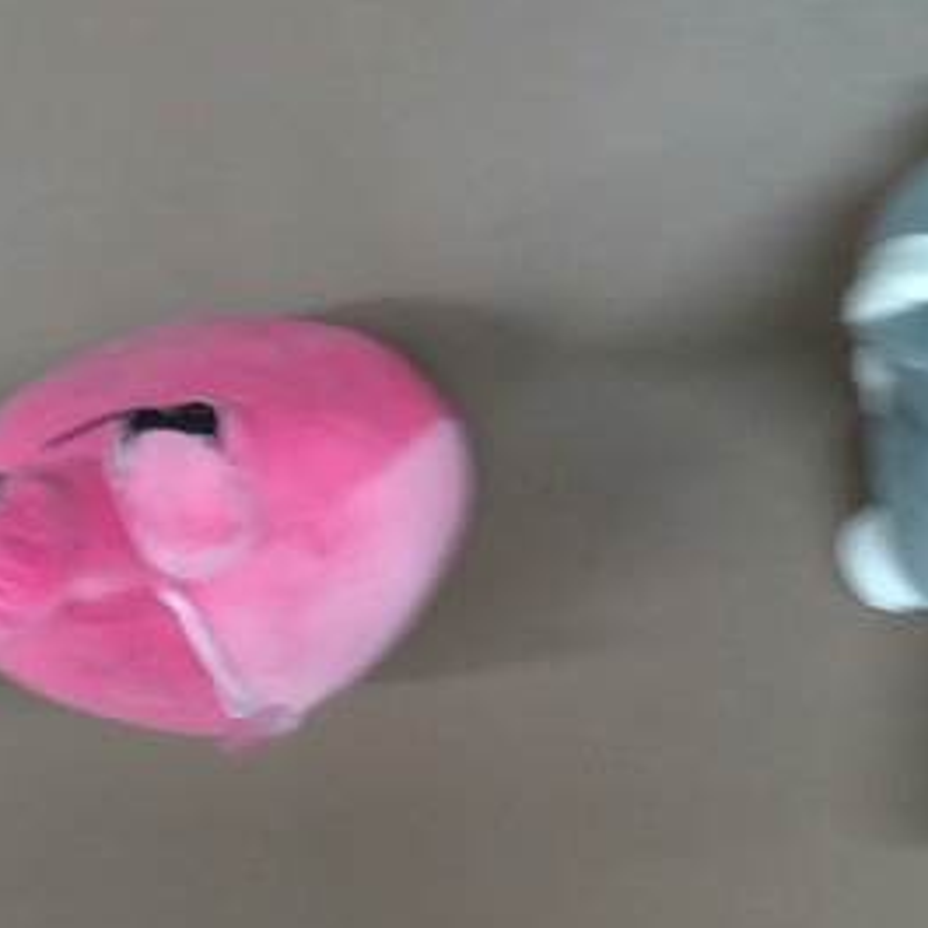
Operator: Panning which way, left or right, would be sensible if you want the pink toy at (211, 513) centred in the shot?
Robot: left
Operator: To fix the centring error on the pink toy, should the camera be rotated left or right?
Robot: left
